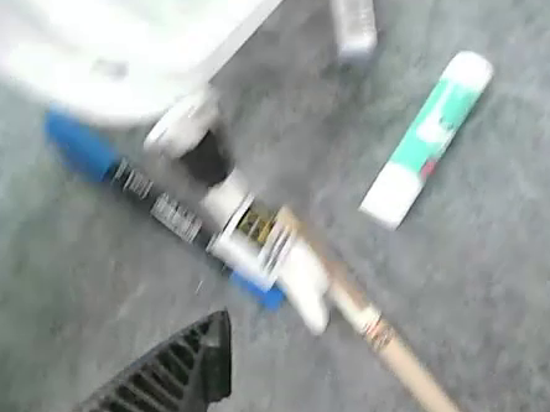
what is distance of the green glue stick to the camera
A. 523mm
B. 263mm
B. 263mm
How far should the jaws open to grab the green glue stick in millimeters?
19mm.
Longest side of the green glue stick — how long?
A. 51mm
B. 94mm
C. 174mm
B. 94mm
